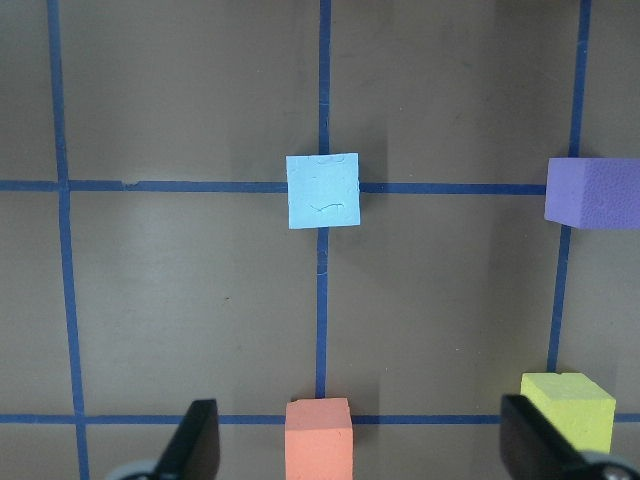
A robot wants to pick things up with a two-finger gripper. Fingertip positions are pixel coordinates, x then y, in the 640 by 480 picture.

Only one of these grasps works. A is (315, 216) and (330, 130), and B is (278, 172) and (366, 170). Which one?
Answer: B

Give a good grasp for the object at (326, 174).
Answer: [[277, 192], [367, 186]]

